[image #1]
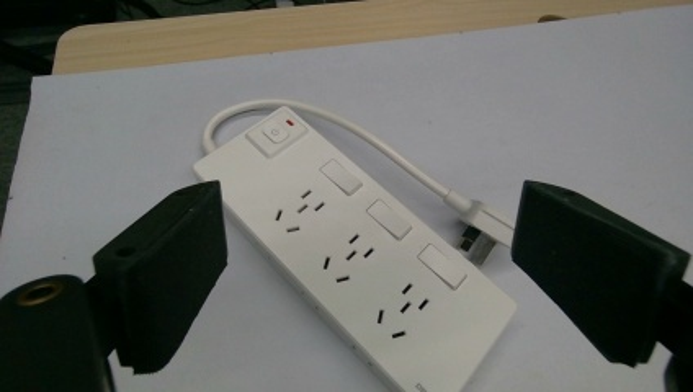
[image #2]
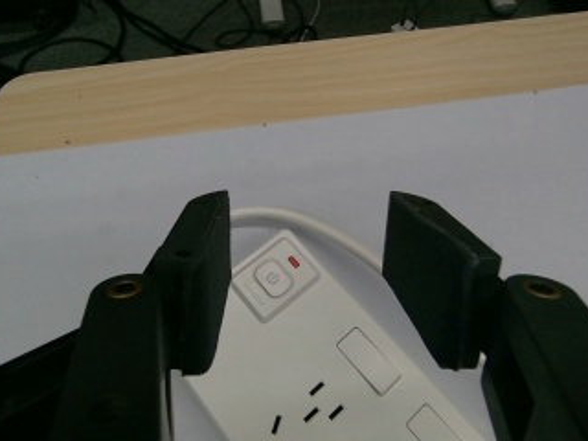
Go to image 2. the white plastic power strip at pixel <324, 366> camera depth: 18.3cm
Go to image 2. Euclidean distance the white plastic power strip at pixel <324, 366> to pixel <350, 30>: 116.7cm
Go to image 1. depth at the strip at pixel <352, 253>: 21.8cm
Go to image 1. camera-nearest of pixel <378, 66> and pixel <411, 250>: pixel <411, 250>
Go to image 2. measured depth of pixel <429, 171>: 26.1cm
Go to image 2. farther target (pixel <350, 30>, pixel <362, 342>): pixel <350, 30>
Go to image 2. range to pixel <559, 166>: 26.7cm
